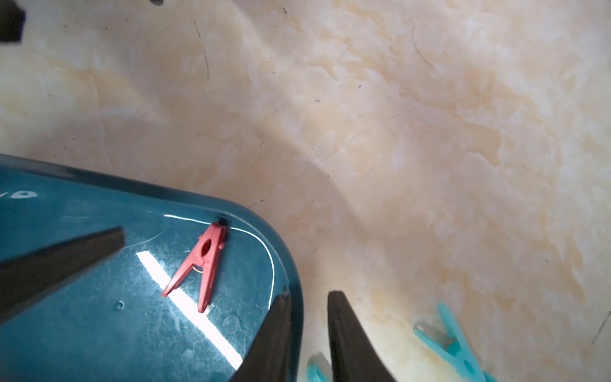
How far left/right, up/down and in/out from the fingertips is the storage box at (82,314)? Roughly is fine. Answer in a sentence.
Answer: In gripper coordinates, the offset from the fingertips to the storage box at (82,314) is 15 centimeters to the left, 5 centimeters down and 3 centimeters forward.
